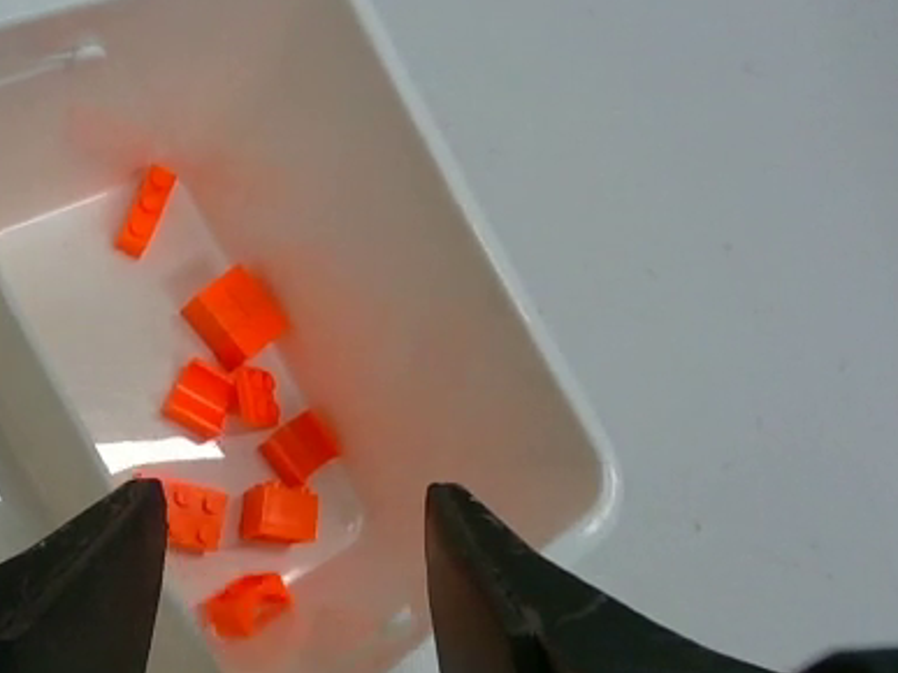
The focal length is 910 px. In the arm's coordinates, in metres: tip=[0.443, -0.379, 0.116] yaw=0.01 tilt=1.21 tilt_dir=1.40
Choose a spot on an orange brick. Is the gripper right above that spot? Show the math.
Orange brick: at (158, 182)
Going straight down, the gripper lands at: (157, 561)
Offset right in the picture: about -0.009 m
Offset up in the picture: about 0.101 m
Picture right, in the arm's axes = (cos(yaw), sin(yaw)) = (cos(0.01), sin(0.01)) = (1.000, 0.010)
Picture up, in the arm's axes = (-sin(yaw), cos(yaw)) = (-0.010, 1.000)
Move = offset right * picture right + offset up * picture up = -0.009 * (1.000, 0.010) + 0.101 * (-0.010, 1.000) = (-0.010, 0.101) m
New position = tip + move = (0.443, -0.379) + (-0.010, 0.101) = (0.433, -0.278) m
Length of the move = sqrt((-0.010)^2 + 0.101^2) = 0.101 m
Lined up (within 0.02 m)? 0.101 >= 0.02, so no
